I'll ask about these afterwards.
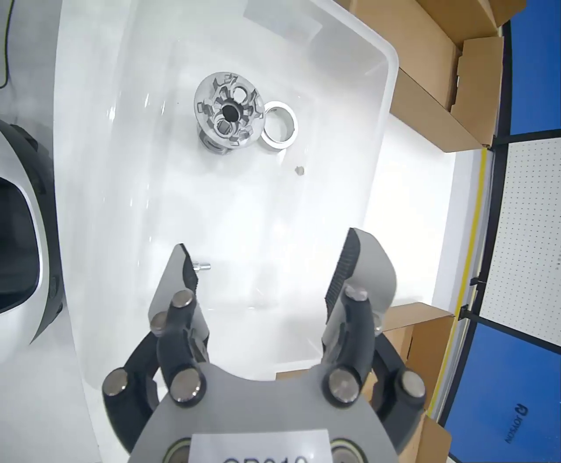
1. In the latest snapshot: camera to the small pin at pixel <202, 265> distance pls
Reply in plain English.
The camera is 9.0 in from the small pin at pixel <202, 265>.
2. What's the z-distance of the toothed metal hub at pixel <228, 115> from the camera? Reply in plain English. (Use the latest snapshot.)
Maybe 6.6 in.
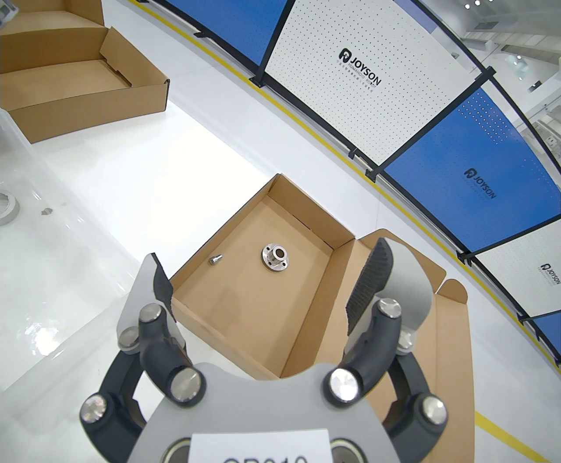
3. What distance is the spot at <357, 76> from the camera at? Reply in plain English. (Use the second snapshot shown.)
Looks like 54.4 in.
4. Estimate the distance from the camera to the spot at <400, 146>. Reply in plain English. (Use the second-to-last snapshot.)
Around 13.0 in.
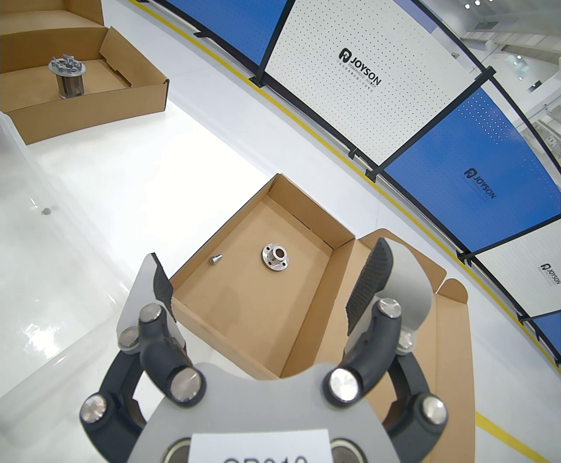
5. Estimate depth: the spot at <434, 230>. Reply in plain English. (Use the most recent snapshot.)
The depth is 73.6 in.
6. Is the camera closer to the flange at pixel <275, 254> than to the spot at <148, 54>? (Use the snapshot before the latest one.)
yep
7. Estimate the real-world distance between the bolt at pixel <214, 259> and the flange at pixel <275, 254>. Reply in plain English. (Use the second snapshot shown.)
approx 4.0 in
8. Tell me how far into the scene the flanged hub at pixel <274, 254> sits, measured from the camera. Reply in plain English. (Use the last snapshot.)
It's 14.8 in away.
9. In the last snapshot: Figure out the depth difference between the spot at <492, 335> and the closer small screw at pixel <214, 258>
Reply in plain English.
Depth difference is 48.2 in.
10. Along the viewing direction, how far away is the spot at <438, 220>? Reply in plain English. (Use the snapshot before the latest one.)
Around 70.7 in.
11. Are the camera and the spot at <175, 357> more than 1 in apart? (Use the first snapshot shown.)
yep
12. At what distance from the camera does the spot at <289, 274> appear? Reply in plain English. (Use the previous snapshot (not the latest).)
15.2 in.
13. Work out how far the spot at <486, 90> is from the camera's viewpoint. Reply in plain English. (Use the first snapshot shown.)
Depth: 12.3 in.
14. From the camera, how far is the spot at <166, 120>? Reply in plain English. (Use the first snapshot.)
7.7 in.
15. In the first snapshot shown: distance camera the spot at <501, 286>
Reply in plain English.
49.6 in from the camera.
